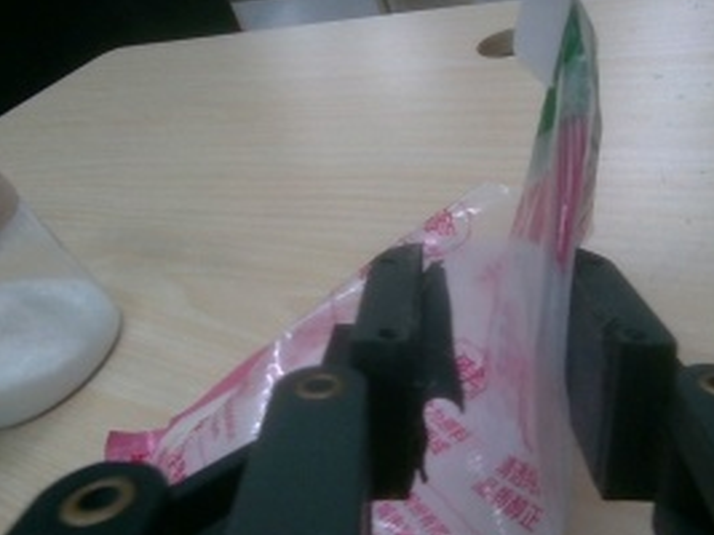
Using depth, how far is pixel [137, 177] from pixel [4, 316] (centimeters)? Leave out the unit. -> 20.1
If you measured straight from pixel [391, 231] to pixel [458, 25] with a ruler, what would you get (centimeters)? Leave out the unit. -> 25.5
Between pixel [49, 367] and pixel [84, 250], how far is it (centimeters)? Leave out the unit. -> 12.8
